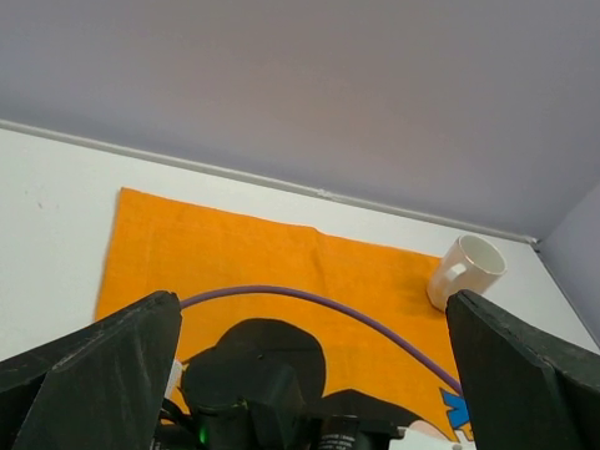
Prompt: How far from the camera would you say the mug seen at (x=470, y=268) is? In centimetres, please.
Response: around 67.2 cm

Prompt: The surface at (x=28, y=231) or the surface at (x=192, y=443), which one's closer?
Response: the surface at (x=192, y=443)

Prompt: Give me the depth of the cloth seen at (x=242, y=263). In centimetres, please.
Response: around 65.2 cm

Prompt: depth from camera for the surface at (x=442, y=106)
In centimetres, please.
Response: around 79.6 cm

Prompt: Depth to the surface at (x=404, y=75), please. In centimetres, please.
Response: around 74.7 cm

Prompt: camera to the surface at (x=134, y=350) distance pls
In centimetres, please.
Response: around 11.8 cm

Prompt: distance from camera to the surface at (x=347, y=434)? In centimetres, please.
Response: around 33.9 cm

Prompt: Quick one: depth of the surface at (x=102, y=352)? In centimetres, please.
Response: around 10.3 cm

